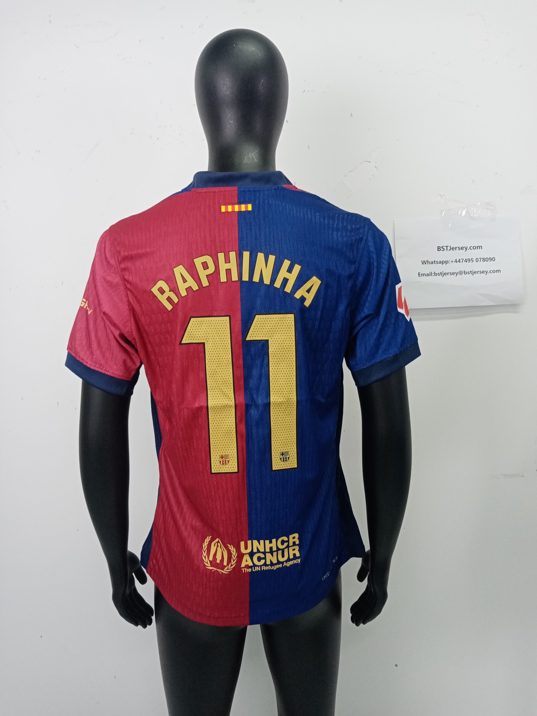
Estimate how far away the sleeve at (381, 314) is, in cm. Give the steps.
Endpoints: (370, 221), (410, 362)
True size ≈ 25.6 cm
Size in pixels = sqrt((410 - 370)^2 + (362 - 221)^2) = 147 px
Focal length ≈ 540 px
Depth = focal length * true size / size in pixels = 540 * 25.6 / 147 = 94.0 cm
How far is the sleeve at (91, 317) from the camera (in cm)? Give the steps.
Endpoints: (106, 232), (75, 374)
True size ≈ 25.4 cm
Size in pixels = sqrt((106 - 75)^2 + (374 - 232)^2) = 145 px
Depth = focal length * true size / size in pixels = 540 * 25.4 / 145 = 94.6 cm
